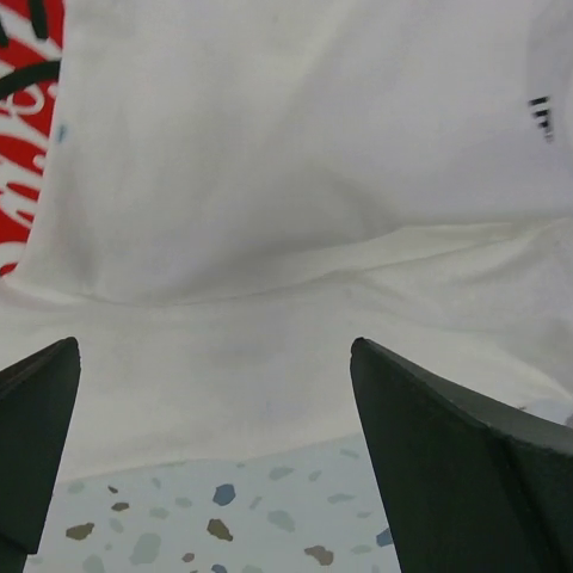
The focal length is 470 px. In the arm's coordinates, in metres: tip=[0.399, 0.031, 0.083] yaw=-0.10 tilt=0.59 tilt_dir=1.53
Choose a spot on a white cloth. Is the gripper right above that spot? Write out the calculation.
White cloth: at (287, 179)
Going straight down, the gripper lands at: (222, 286)
Gap right in the image: about 0.028 m
Gap up in the image: about 0.049 m
Image right, in the arm's axes = (cos(yaw), sin(yaw)) = (cos(-0.10), sin(-0.10)) = (0.995, -0.100)
Image up, in the arm's axes = (-sin(yaw), cos(yaw)) = (0.100, 0.995)
Move = gap right * image right + gap up * image up = 0.028 * (0.995, -0.100) + 0.049 * (0.100, 0.995) = (0.033, 0.046) m
Goal = tip + move = (0.399, 0.031) + (0.033, 0.046) = (0.432, 0.077) m
Length of the move = sqrt(0.033^2 + 0.046^2) = 0.057 m
Lined up (within 0.02 m)? 0.057 >= 0.02, so no
